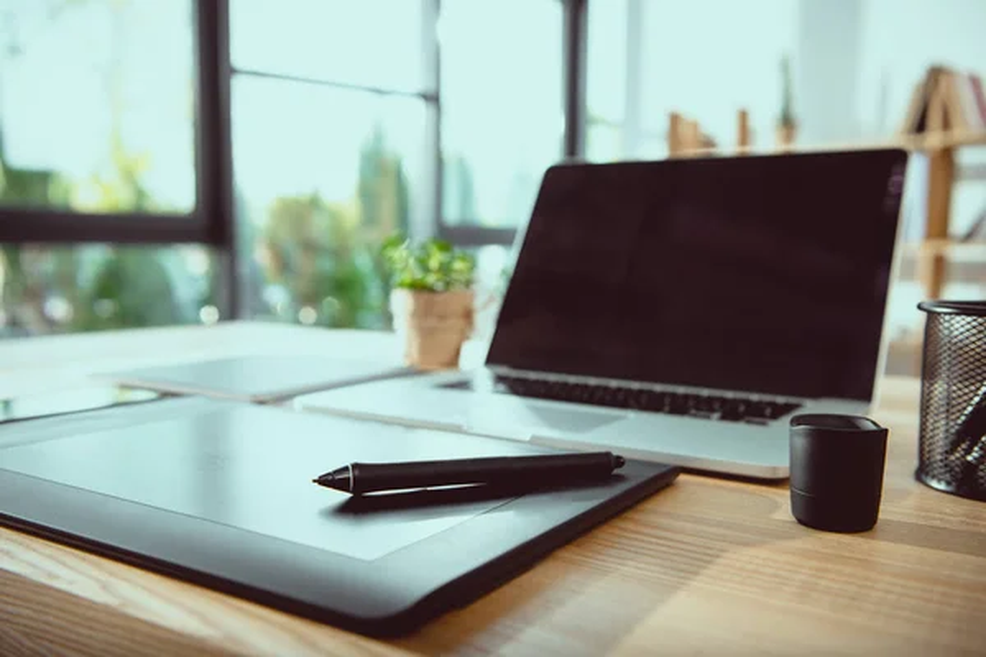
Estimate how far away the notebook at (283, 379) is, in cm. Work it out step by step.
Opposite edges: (108, 375), (415, 375)
True span ≈ 36.2 cm
Span in pixels = 415 − 108 = 307 px
Focal length ≈ 850 px
Depth = focal length × true span / span in pixels = 850 × 36.2 / 307 = 100.2 cm
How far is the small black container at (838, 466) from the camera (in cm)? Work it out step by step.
Opposite edges: (840, 414), (840, 533)
True span ≈ 7.3 cm
Span in pixels = 533 − 414 = 119 px
Depth = focal length × true span / span in pixels = 850 × 7.3 / 119 = 52.1 cm
